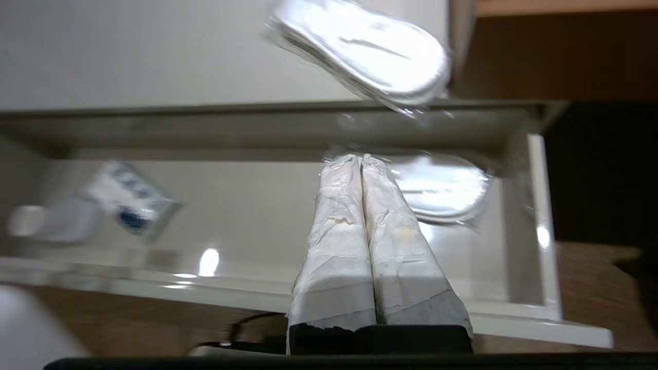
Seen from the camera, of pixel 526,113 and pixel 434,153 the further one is pixel 434,153.
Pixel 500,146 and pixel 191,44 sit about 22.2 inches from each other.
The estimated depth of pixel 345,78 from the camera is 18.8 inches.
